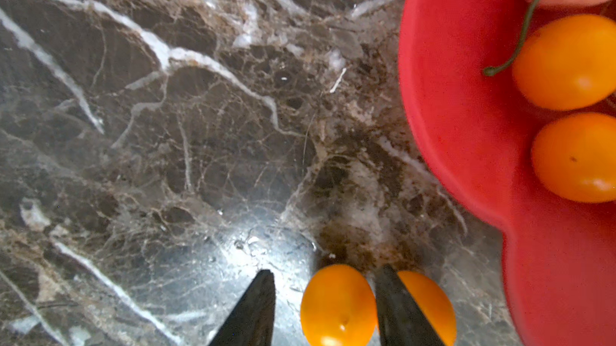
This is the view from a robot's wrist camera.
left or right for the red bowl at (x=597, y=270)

right

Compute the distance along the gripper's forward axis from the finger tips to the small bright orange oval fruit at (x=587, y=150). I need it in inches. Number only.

0.8

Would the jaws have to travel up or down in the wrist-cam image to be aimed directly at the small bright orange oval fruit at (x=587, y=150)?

up

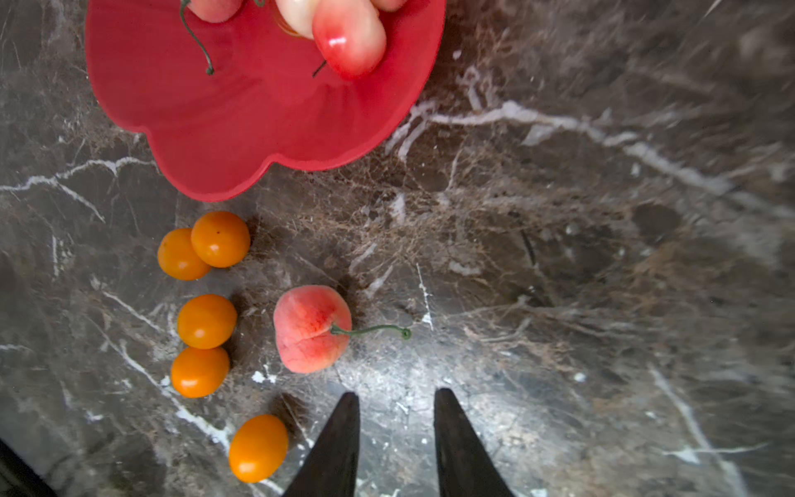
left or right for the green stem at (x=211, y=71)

left

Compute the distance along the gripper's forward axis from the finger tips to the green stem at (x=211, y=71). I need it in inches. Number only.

5.6

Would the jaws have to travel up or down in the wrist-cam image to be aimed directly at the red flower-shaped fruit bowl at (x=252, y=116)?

up

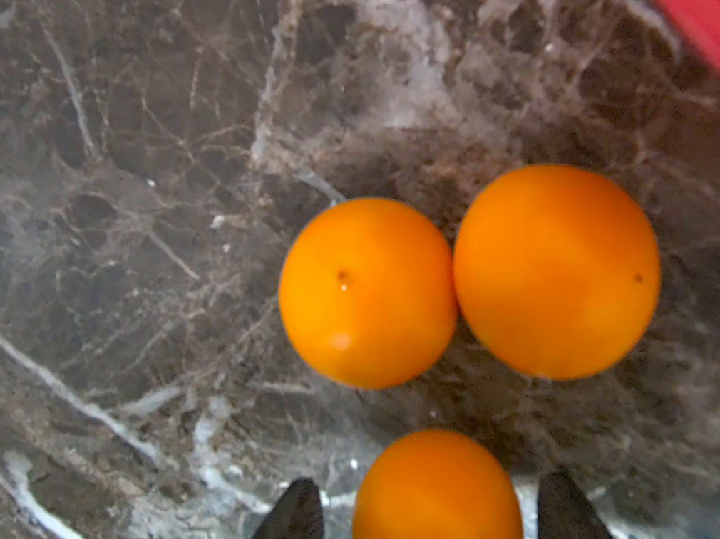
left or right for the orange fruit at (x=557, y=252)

right

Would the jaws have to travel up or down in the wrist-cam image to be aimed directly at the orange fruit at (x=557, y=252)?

up

